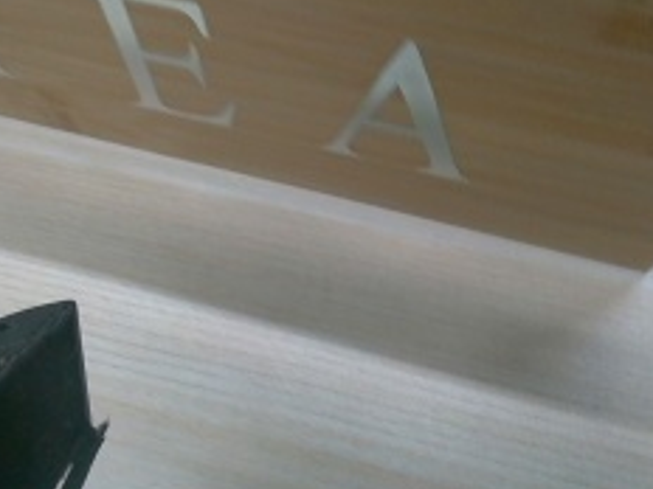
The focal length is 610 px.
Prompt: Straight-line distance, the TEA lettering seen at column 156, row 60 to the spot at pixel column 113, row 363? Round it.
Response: Roughly 7 cm in a straight line.

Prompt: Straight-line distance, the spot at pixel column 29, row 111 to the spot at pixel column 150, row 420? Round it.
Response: Roughly 9 cm in a straight line.

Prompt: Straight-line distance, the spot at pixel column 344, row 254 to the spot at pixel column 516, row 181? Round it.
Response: Roughly 4 cm in a straight line.

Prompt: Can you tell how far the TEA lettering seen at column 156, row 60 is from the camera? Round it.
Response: The camera is 13 cm from the TEA lettering seen at column 156, row 60.

